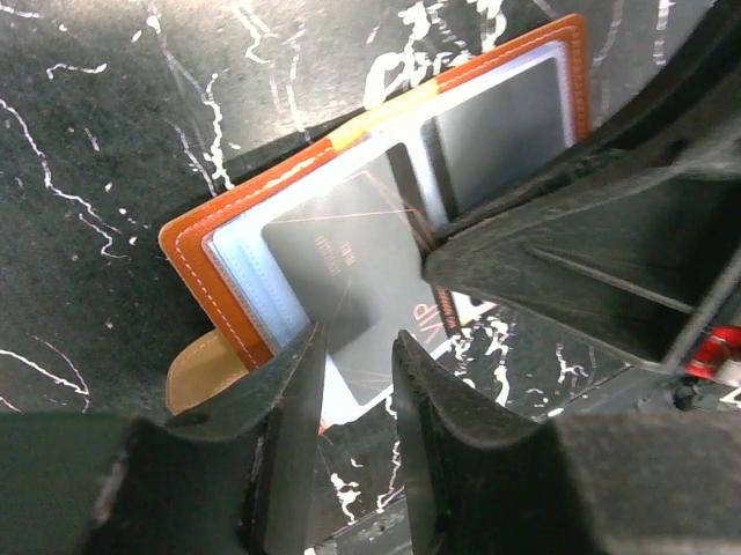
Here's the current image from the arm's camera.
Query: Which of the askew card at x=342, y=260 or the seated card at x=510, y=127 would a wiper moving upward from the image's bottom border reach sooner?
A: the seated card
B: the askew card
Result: B: the askew card
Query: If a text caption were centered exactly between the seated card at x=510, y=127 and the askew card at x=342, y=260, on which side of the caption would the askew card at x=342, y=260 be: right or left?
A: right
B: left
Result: B: left
